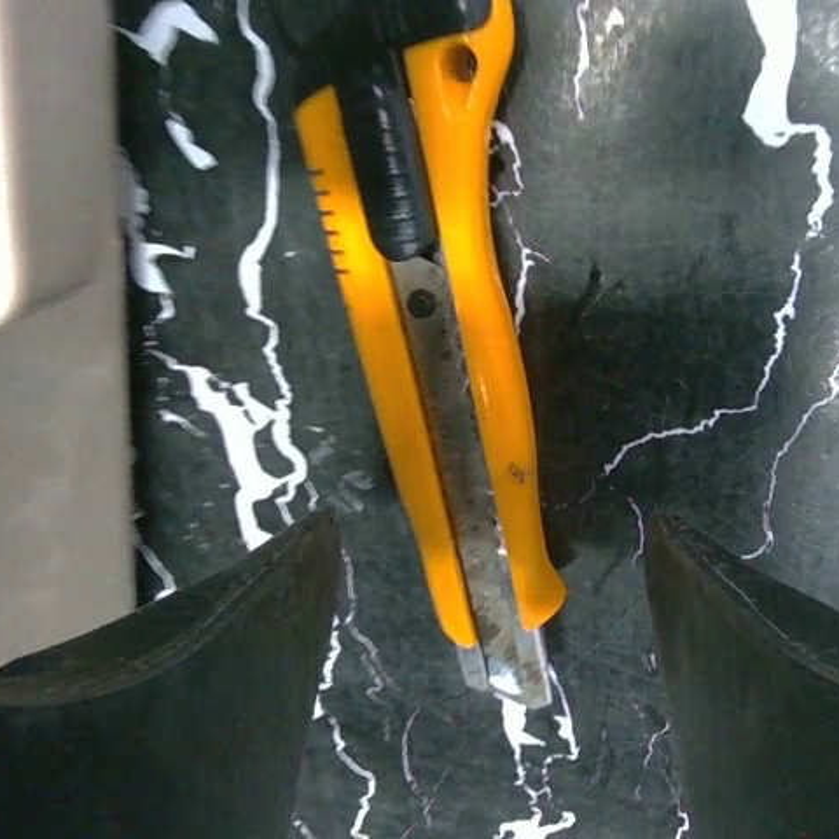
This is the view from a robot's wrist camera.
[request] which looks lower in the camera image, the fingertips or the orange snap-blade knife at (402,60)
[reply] the fingertips
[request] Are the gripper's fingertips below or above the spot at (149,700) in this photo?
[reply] above
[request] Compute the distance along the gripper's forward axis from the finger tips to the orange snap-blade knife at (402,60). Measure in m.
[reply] 0.037 m
